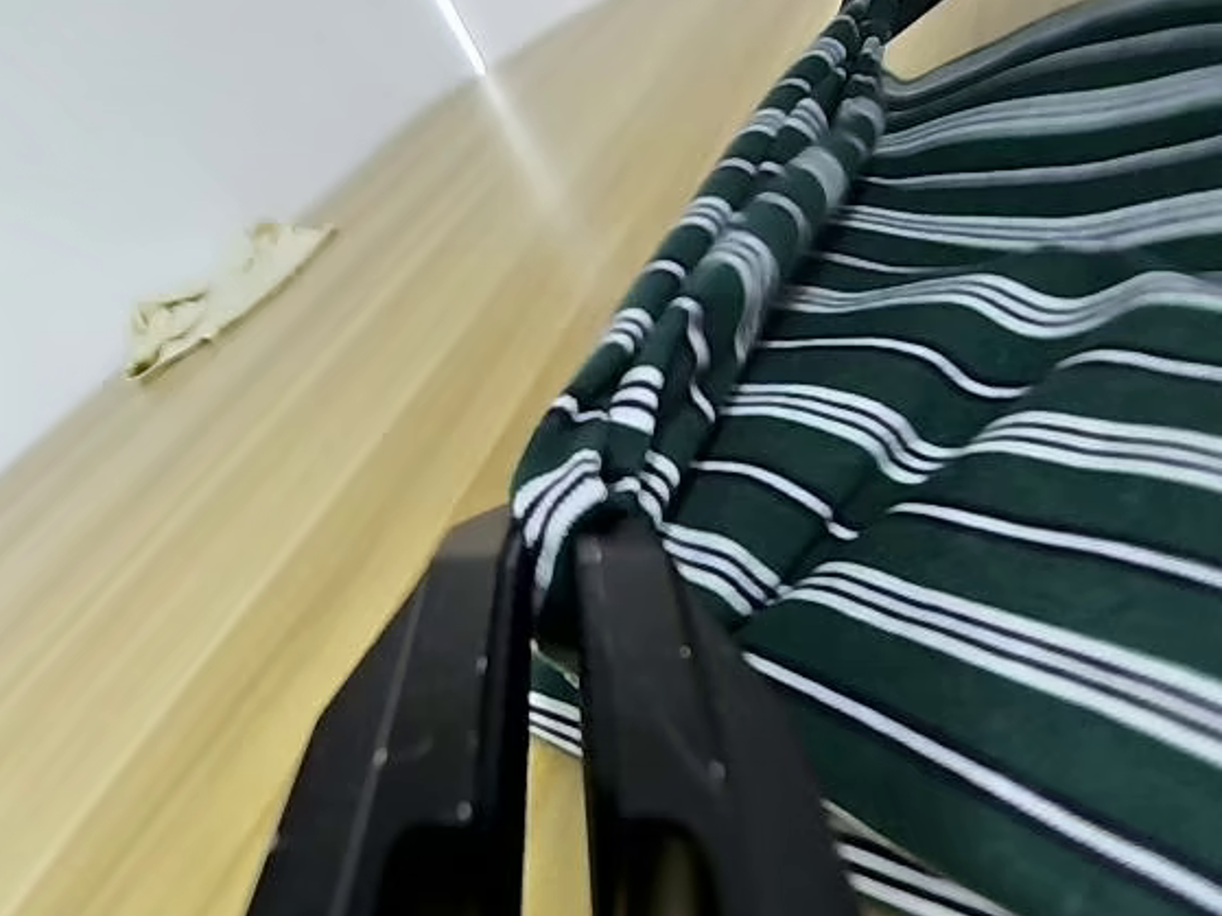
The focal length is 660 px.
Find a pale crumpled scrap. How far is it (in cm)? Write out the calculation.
Position in the image: (228, 289)
Endpoints: (125, 358), (316, 227)
Size in the image = √((316 − 125)² + (358 − 227)²) = 232 px
Real size ≈ 22.3 cm
Distance from the camera = focal length × real size ÷ size in the image = 660 × 22.3 ÷ 232 = 63.4 cm
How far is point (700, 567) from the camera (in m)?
0.126
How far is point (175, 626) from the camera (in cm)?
25.5
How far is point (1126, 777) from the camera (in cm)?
7.7
